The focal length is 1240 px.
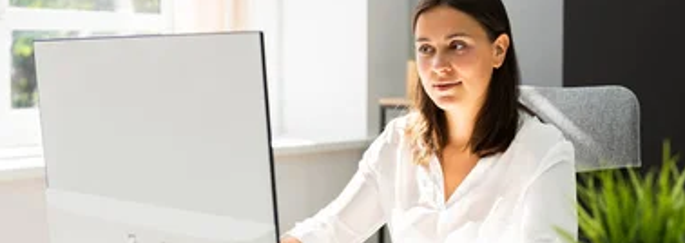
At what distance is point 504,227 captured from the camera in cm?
240

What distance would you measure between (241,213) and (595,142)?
151cm

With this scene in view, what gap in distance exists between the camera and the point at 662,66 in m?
3.62

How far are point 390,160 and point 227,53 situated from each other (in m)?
1.04

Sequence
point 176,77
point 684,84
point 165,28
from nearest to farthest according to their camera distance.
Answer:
point 176,77, point 684,84, point 165,28

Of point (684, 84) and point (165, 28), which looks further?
point (165, 28)

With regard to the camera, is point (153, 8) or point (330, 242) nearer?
point (330, 242)

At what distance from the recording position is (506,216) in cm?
240

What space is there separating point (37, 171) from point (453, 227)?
1.43 metres

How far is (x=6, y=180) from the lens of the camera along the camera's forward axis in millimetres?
3335

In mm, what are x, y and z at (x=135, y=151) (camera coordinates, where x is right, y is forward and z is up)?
(-304, 1817, -44)

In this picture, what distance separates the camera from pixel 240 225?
5.43 ft

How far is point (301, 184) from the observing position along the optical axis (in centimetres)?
427

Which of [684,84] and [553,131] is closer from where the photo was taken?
[553,131]

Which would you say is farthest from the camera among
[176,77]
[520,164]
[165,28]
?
[165,28]

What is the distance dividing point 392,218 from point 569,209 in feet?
1.37

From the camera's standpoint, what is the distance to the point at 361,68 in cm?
445

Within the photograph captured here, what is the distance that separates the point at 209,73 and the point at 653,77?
88.9 inches

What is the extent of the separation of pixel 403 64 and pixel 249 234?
9.88 feet

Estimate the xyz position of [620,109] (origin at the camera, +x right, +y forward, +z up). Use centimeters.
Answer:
(69, 307, 3)

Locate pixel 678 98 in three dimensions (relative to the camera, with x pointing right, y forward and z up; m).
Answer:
(0.97, 3.60, 0.07)

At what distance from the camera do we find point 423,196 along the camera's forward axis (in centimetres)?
252

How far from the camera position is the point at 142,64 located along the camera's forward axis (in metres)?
1.78
